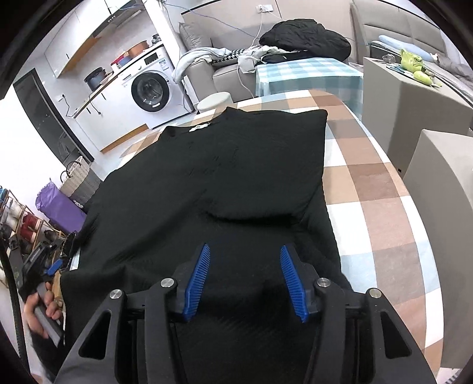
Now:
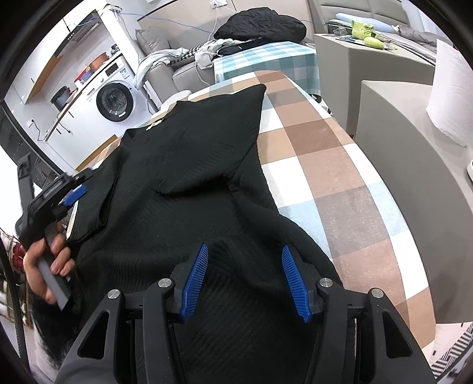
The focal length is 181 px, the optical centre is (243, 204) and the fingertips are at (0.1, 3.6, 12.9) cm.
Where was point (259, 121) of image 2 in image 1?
[323, 154]
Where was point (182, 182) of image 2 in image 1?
[238, 209]
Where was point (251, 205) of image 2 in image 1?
[315, 251]
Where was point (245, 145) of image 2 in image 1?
[312, 182]
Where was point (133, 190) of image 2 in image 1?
[173, 202]
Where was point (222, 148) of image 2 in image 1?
[284, 178]
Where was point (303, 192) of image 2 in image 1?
[363, 243]
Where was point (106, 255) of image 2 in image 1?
[134, 269]
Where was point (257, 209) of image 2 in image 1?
[320, 257]
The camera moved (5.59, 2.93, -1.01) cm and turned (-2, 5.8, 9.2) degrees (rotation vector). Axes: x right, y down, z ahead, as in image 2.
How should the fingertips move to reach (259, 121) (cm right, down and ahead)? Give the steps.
In image 1: (323, 154)
Lens distortion: too large to triangulate
Depth: about 26.5 cm
Right of the camera: about 2.4 cm
Down from the camera: about -13.3 cm
From the fingertips = (right, down, depth) - fingertips = (2.4, -13.3, 26.5) - (0.1, 3.6, 12.9) = (2.3, -16.9, 13.6) cm
Would closing now pinch that exact spot? no
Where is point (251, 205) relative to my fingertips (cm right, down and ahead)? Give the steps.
In image 1: (315, 251)
Lens distortion: too large to triangulate
Depth: about 17.7 cm
Right of the camera = (x - centre x) * depth / focal length = (251 - 243) * 17.7 / 181 = 0.8 cm
Down from the camera = (y - centre y) * depth / focal length = (205 - 204) * 17.7 / 181 = 0.1 cm
From the fingertips = (right, down, depth) - fingertips = (0.8, 0.1, 17.7) - (0.1, 3.6, 12.9) = (0.7, -3.5, 4.8) cm
Would closing now pinch that exact spot? no
